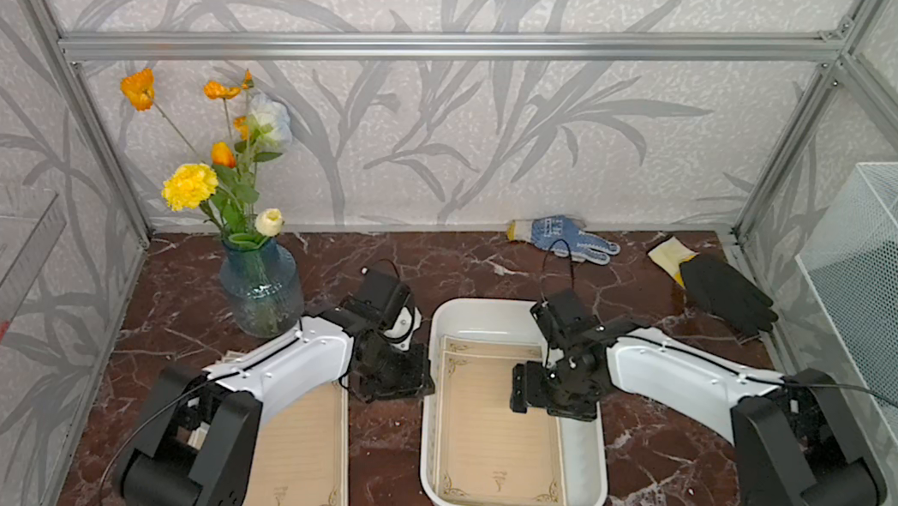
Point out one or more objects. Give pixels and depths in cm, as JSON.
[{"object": "blue dotted work glove", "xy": [553, 233], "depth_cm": 120.3}, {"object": "glass vase with flowers", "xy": [264, 291], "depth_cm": 99.8}]
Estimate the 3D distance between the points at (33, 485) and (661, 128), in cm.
116.1
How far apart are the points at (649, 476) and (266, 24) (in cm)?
87.9
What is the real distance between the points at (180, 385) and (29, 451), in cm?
57.7
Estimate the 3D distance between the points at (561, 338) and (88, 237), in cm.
82.8
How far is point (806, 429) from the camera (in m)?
0.548
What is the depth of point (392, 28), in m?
0.965
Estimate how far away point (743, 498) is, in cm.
53.3
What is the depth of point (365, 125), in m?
1.098
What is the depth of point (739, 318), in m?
1.096
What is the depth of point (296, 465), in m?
0.921
